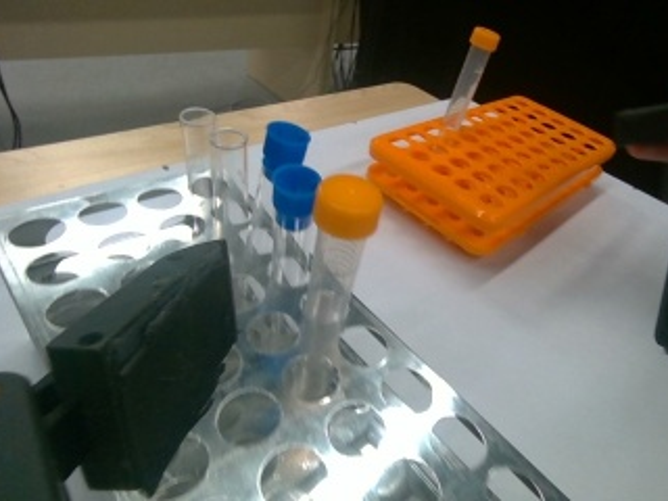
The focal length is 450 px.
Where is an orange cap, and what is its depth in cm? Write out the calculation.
Position in the image: (347, 207)
Edges: (318, 198), (379, 215)
Apparent size = sqrt((379 - 318)**2 + (215 - 198)**2) = 63 px
True size ~ 1.9 cm
Distance = focal length * true size / apparent size = 450 * 1.9 / 63 = 13.6 cm
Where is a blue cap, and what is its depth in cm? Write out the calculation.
Position in the image: (287, 140)
Edges: (264, 150), (305, 150)
Apparent size = 305 - 264 = 41 px
True size ~ 1.5 cm
Distance = focal length * true size / apparent size = 450 * 1.5 / 41 = 16.5 cm
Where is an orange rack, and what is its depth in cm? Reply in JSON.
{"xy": [481, 178], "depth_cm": 35.1}
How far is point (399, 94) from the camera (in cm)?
62.1
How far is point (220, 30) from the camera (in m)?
1.483
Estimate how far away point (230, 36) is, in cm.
151.7
